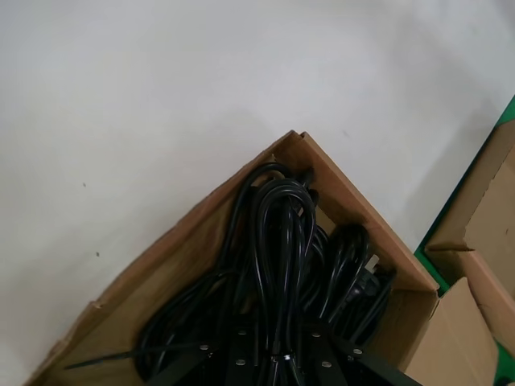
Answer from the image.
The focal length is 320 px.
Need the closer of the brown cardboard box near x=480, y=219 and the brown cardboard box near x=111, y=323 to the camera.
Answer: the brown cardboard box near x=111, y=323
